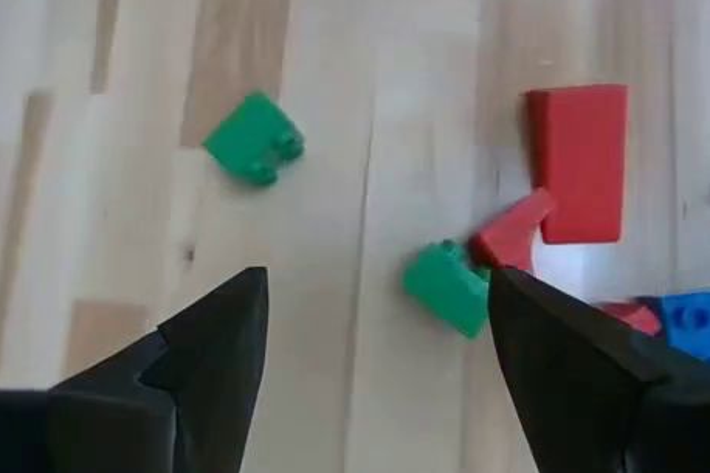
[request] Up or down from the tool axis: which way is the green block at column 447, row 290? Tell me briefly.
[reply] Go down.
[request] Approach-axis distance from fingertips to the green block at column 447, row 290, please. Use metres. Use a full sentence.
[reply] Along where the gripper points, the separation between its tips and the green block at column 447, row 290 is 0.059 m.
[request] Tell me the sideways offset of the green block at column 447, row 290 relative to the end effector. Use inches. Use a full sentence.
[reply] Centering the tool tip on the green block at column 447, row 290 calls for a sideways translation of 1.3 in to the right.
